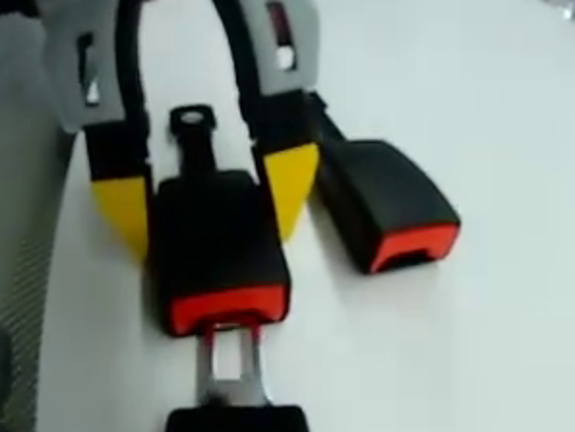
* **point (283, 20) z distance from camera:** 13 cm.
* **Euclidean distance point (523, 243) to point (374, 272):** 11 cm.
* **front-most of point (109, 109), point (128, 260):** Point (109, 109).
* **point (99, 338) z distance from camera:** 15 cm.
* **Distance (point (424, 281), point (109, 109)):** 15 cm.
* **camera-to-point (374, 272) distance:** 18 cm.
* **point (523, 243) range from camera:** 22 cm.
